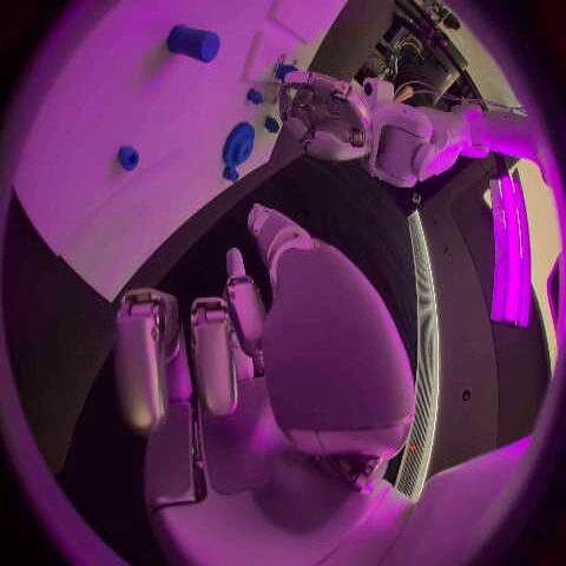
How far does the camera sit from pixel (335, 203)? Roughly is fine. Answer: 108 cm.
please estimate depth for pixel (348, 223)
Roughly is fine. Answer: Somewhere near 106 cm.
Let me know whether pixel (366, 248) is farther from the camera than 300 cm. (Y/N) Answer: N
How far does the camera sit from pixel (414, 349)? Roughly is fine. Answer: 94 cm, roughly.
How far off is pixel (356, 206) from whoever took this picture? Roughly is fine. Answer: Approximately 119 cm.
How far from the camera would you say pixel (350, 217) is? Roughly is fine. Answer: Around 110 cm.
